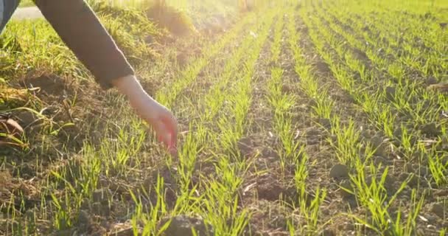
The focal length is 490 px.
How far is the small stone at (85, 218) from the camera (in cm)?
151.2
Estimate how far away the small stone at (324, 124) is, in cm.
253.9
